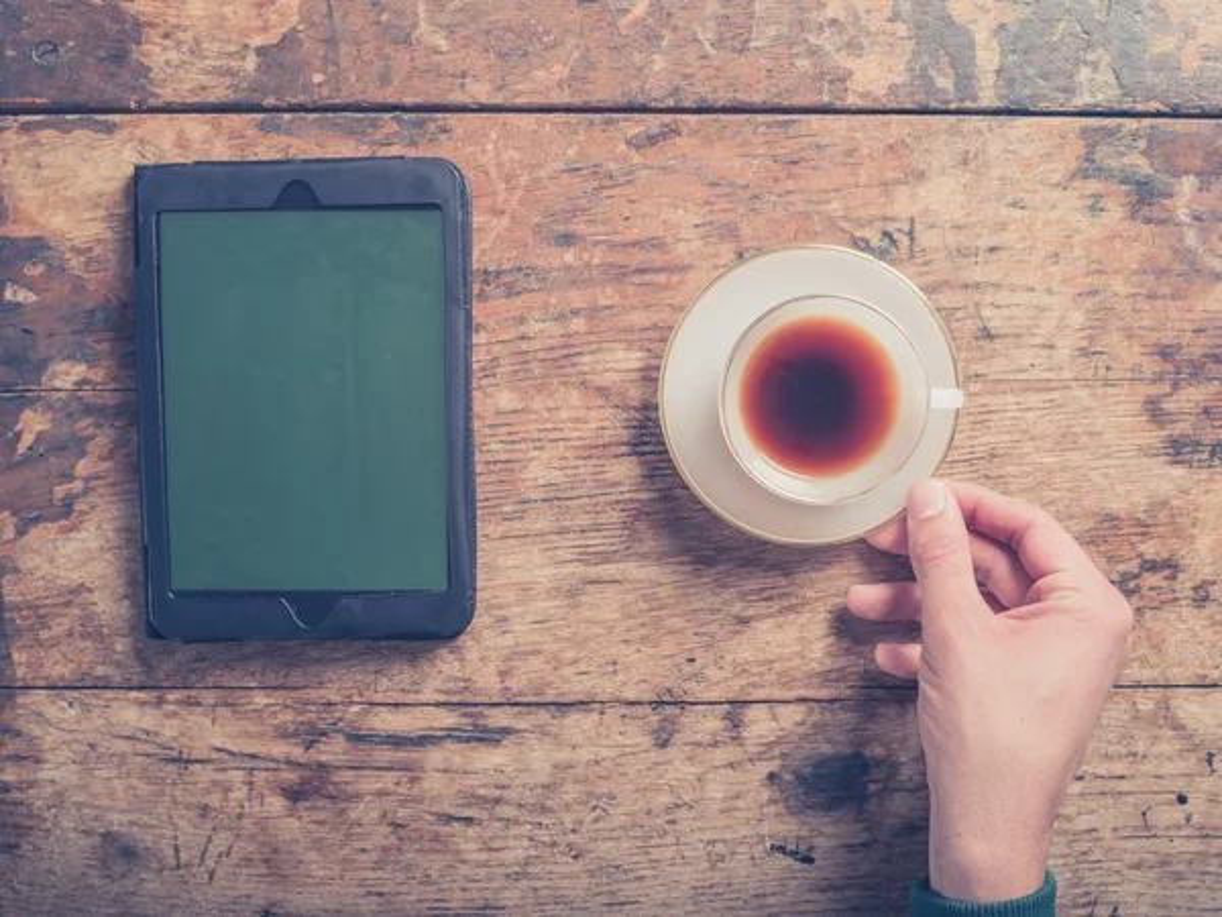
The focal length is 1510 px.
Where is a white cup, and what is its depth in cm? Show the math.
Position in the image: (891, 441)
Opposite edges: (721, 430), (962, 392)
Span in the image = √((962 − 721)² + (430 − 392)²) = 244 px
Actual span ≈ 10.1 cm
Depth = focal length × actual span / span in the image = 1510 × 10.1 / 244 = 62.5 cm
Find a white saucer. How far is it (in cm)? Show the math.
Position in the image: (711, 359)
Opposite edges: (736, 524), (848, 249)
Span in the image = √((848 − 736)² + (524 − 249)²) = 297 px
Actual span ≈ 12.4 cm
Depth = focal length × actual span / span in the image = 1510 × 12.4 / 297 = 63.0 cm
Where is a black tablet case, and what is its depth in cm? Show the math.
Position in the image: (151, 402)
Opposite edges: (302, 162), (314, 638)
Span in the image = √((314 − 302)² + (638 − 162)²) = 476 px
Actual span ≈ 20.3 cm
Depth = focal length × actual span / span in the image = 1510 × 20.3 / 476 = 64.4 cm
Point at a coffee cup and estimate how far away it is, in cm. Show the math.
Position in the image: (825, 400)
Opposite edges: (721, 420), (958, 390)
Span in the image = √((958 − 721)² + (420 − 390)²) = 239 px
Actual span ≈ 10.0 cm
Depth = focal length × actual span / span in the image = 1510 × 10.0 / 239 = 63.2 cm
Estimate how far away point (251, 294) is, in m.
0.639
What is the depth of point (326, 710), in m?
0.667
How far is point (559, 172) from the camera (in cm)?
65.0
